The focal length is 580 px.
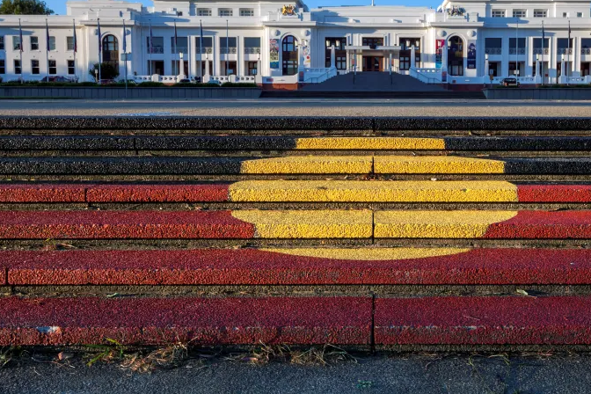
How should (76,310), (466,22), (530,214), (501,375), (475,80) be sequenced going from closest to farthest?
1. (501,375)
2. (76,310)
3. (530,214)
4. (475,80)
5. (466,22)

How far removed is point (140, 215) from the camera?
4.31m

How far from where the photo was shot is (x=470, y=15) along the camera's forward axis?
51.5m

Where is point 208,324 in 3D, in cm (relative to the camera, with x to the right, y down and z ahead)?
(-44, 65, 318)

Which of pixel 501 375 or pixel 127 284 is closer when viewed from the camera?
pixel 501 375

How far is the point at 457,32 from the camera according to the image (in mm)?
52581

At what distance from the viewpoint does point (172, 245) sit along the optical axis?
4061 millimetres

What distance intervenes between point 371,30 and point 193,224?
5438cm

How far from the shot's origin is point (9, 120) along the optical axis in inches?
247

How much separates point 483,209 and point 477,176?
2.04ft

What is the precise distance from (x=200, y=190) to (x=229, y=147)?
107 centimetres

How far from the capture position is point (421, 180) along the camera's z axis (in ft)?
15.8

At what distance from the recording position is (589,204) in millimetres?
4149

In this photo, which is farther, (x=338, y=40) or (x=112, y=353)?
(x=338, y=40)

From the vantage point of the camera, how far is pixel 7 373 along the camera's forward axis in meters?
3.07

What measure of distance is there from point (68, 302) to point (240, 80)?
40221 millimetres

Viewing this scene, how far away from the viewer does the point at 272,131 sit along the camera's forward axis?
6.09 meters

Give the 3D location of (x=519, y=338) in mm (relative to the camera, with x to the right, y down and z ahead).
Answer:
(1154, 729, 2944)

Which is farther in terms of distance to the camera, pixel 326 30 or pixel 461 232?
pixel 326 30

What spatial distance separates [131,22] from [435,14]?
28.5 metres

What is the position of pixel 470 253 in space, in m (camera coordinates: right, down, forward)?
(1.14, 0.37, 3.70)

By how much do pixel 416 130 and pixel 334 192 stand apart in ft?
6.72

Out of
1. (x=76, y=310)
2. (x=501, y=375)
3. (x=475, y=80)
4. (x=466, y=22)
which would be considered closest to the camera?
(x=501, y=375)
